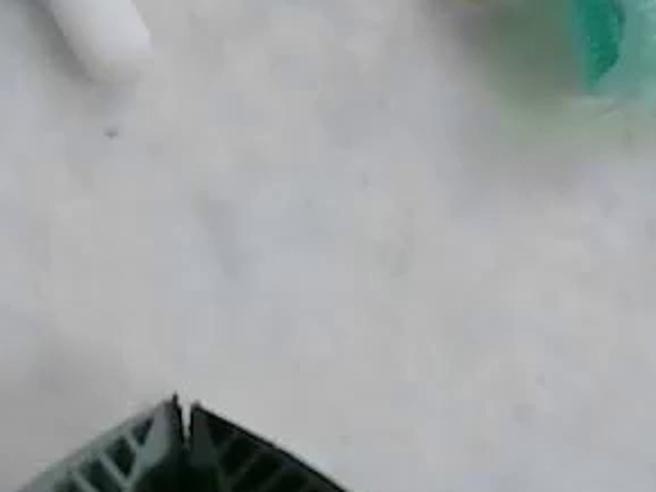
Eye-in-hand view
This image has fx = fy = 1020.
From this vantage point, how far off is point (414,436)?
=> Approx. 17.6 cm
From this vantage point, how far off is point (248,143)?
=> Approx. 18.0 cm
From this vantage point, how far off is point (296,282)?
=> Approx. 17.8 cm
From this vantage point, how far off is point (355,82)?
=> Approx. 18.3 cm
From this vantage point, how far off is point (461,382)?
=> Approx. 17.7 cm
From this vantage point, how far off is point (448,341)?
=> Approx. 17.8 cm
